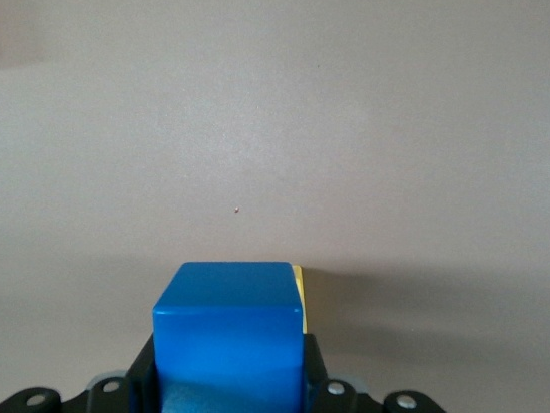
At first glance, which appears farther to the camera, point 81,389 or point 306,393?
point 81,389

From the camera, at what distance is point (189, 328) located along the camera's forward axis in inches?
4.86

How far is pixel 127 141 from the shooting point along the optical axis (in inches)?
11.73

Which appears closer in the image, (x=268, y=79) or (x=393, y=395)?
(x=393, y=395)

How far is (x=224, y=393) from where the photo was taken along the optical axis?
0.414ft

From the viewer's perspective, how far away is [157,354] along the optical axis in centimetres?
12.4

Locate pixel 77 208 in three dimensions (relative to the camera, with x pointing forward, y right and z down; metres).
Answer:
(0.303, -0.157, 0.001)

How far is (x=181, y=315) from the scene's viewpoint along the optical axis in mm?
123

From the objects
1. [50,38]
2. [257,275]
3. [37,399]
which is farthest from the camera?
[50,38]

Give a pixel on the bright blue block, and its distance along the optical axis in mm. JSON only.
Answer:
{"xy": [227, 341], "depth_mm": 125}

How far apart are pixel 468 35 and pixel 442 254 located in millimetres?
155

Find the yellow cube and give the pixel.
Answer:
(302, 299)

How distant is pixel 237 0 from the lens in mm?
289

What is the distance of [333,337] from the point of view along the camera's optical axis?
0.289 metres

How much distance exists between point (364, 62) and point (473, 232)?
145 millimetres

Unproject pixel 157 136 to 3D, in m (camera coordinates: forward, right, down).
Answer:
(0.296, -0.090, -0.054)

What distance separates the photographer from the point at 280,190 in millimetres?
290

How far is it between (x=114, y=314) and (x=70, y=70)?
19.6cm

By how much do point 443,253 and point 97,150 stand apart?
27.3cm
